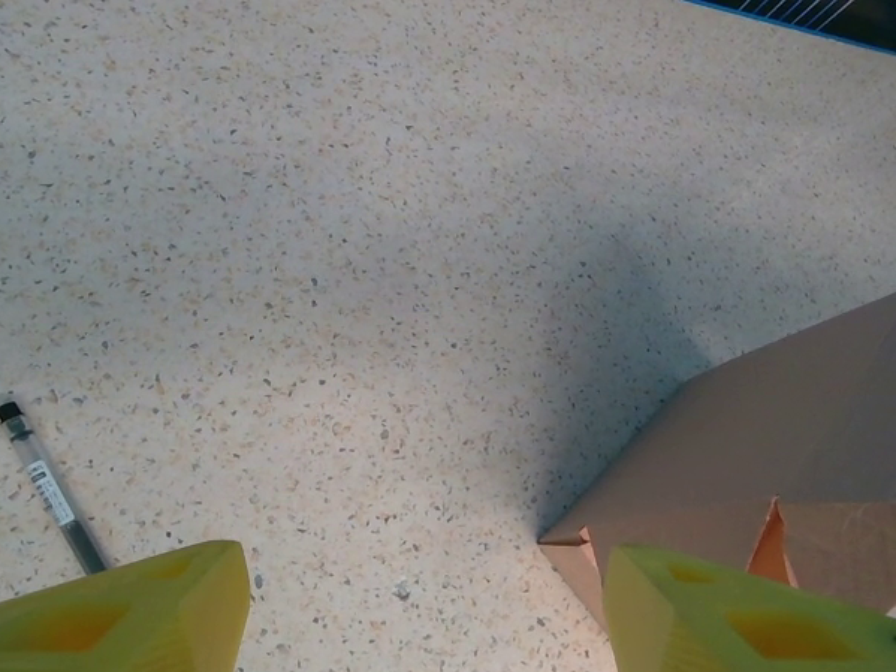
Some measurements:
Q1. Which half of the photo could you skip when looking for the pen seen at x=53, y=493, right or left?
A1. right

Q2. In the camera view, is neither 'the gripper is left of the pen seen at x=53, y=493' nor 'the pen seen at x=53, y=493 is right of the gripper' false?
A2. no

